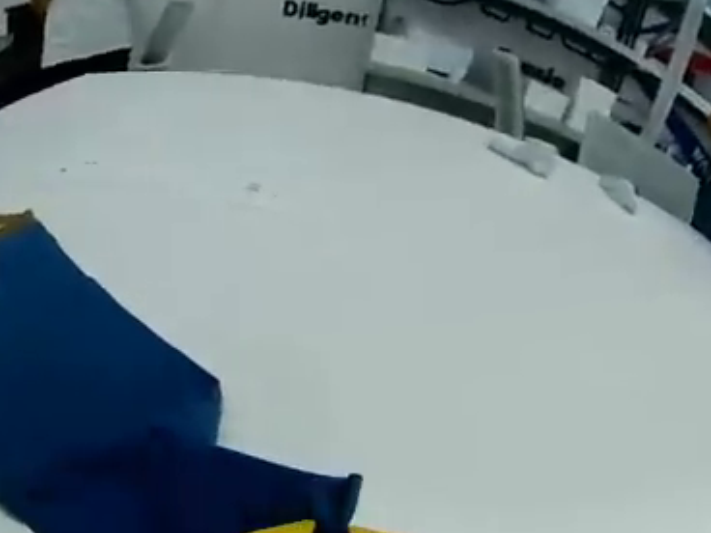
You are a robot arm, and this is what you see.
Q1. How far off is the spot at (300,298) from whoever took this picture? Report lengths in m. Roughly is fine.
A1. Approximately 0.26 m.

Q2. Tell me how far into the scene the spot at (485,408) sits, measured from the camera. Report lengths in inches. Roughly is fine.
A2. It's roughly 9 in from the lens.

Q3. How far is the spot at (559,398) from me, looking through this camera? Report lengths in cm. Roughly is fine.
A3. The camera is 24 cm from the spot at (559,398).

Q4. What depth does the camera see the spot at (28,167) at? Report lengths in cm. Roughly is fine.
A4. About 36 cm from the camera.

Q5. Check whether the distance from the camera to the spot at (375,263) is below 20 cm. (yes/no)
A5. No.

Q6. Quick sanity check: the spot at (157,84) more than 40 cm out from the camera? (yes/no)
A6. Yes.

